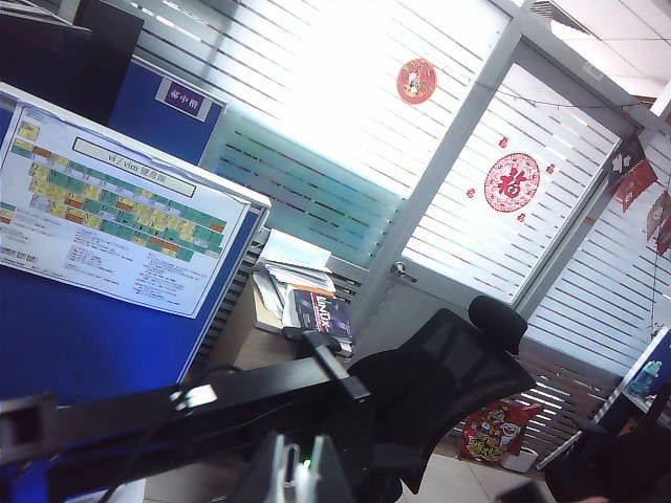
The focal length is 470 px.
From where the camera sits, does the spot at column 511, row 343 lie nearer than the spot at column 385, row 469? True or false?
False.

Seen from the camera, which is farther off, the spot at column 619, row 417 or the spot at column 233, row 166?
The spot at column 619, row 417.

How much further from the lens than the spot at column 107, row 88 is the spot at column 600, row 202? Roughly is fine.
0.6 m.

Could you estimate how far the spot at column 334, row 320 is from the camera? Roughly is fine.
1.7 m.

